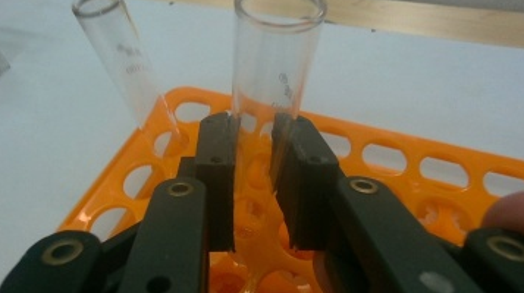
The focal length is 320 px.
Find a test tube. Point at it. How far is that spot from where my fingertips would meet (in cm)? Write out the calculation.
Where the fingertips would meet: pixel (255, 161), depth ≈ 11.2 cm
Test tube: pixel (99, 8), depth ≈ 9.2 cm
Forward = object depth − fingertip depth = 9.2 − 11.2 = -2.0 cm
Right of the fingertips ≈ -4.7 cm
Down from the fingertips ≈ -4.6 cm
Total distance = √(forward² + right² + down²) = √((-2.0)² + (-4.7)² + (-4.6)²) = 6.9 cm
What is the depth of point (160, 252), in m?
0.056
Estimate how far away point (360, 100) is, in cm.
22.4
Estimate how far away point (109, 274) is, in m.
0.066
